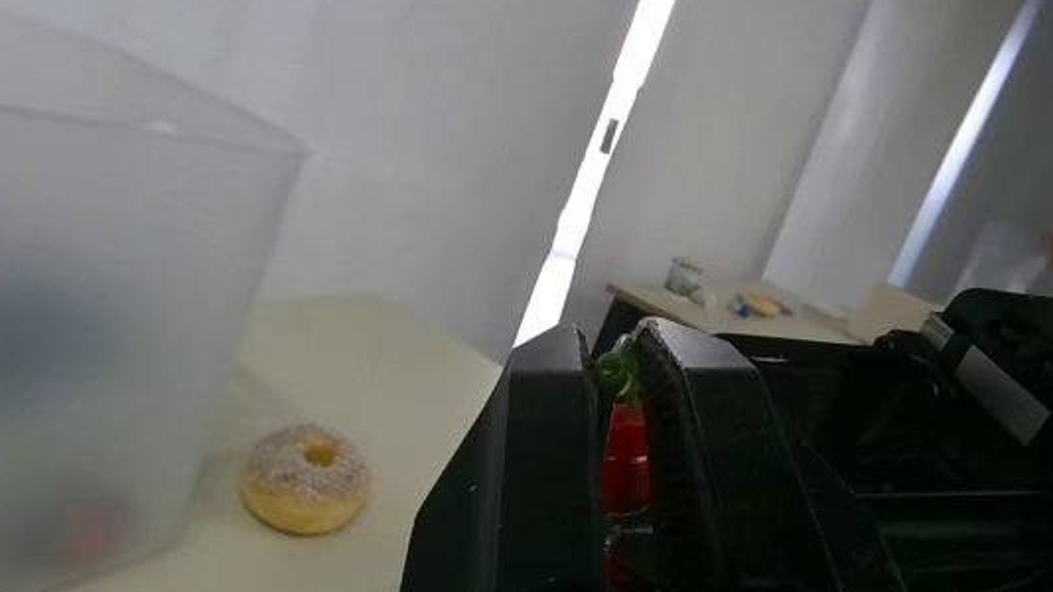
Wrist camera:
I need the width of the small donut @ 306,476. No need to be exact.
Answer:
7 centimetres
